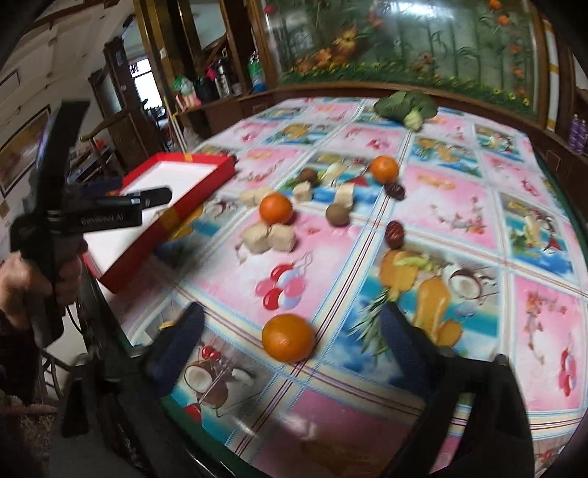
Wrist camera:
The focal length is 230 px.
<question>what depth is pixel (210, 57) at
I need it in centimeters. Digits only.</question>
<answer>152.1</answer>
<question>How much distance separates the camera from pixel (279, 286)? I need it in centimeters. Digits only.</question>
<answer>18.2</answer>
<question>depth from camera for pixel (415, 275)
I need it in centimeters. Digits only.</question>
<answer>16.3</answer>
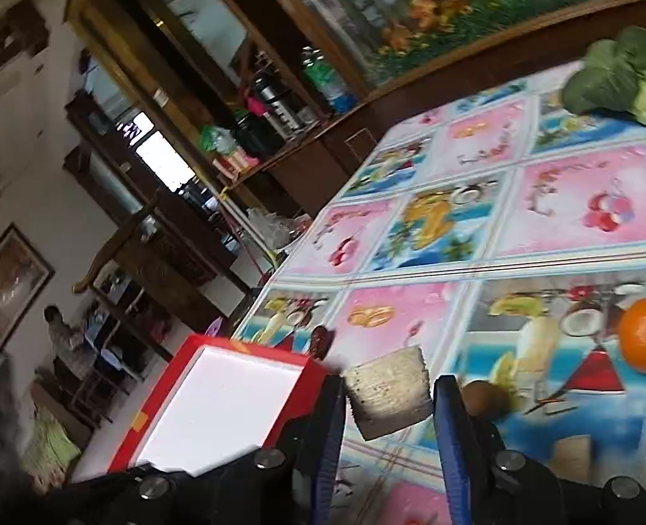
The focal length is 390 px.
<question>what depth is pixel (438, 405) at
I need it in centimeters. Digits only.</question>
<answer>10.3</answer>
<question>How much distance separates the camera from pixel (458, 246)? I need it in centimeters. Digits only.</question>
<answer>31.1</answer>
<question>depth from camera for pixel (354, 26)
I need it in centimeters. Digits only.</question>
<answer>130.6</answer>
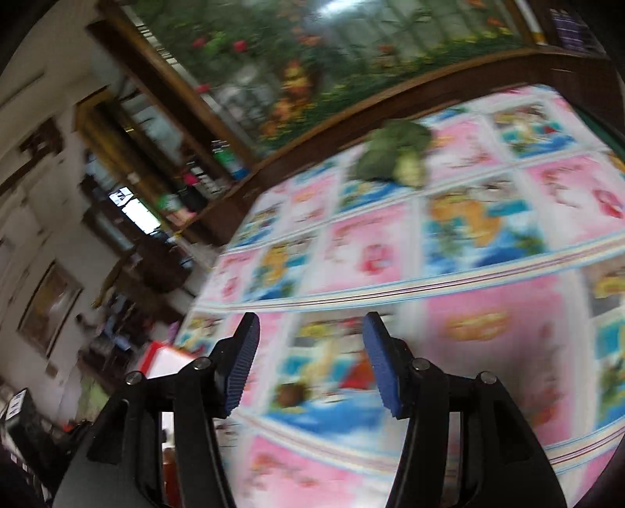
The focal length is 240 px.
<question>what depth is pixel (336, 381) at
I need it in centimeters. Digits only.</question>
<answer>18.8</answer>
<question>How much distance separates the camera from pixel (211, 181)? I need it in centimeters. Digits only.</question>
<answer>174.0</answer>
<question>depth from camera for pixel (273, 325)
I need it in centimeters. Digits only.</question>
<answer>29.0</answer>
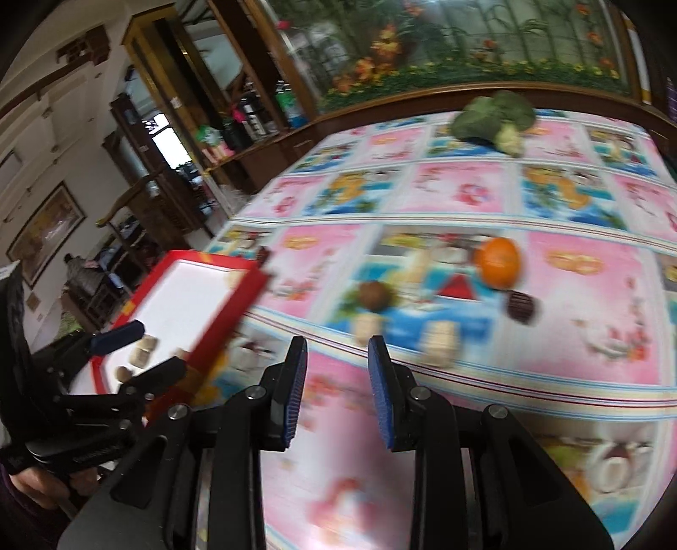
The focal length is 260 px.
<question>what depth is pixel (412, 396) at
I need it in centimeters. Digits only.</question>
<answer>7.7</answer>
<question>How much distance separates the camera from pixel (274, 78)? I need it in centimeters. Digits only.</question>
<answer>124.7</answer>
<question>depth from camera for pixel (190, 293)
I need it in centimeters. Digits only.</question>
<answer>32.5</answer>
